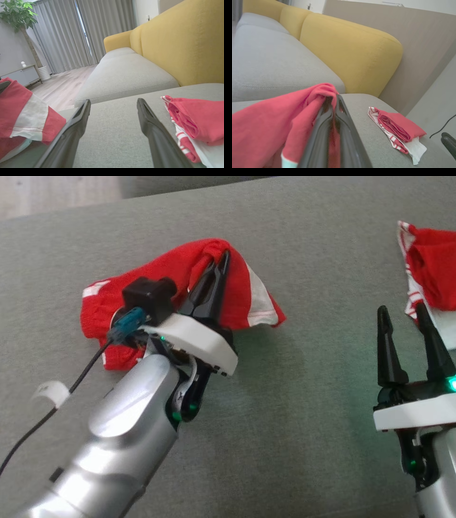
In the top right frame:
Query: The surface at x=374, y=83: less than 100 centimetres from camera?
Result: Yes
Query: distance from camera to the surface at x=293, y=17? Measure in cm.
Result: The surface at x=293, y=17 has a depth from the camera of 151.9 centimetres.
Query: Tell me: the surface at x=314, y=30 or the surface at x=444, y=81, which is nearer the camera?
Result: Between the surface at x=314, y=30 and the surface at x=444, y=81, the lens is nearest to the surface at x=444, y=81.
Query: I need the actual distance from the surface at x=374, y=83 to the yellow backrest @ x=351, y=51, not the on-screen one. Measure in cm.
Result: Straight-line distance, the surface at x=374, y=83 to the yellow backrest @ x=351, y=51: 24.7 centimetres.
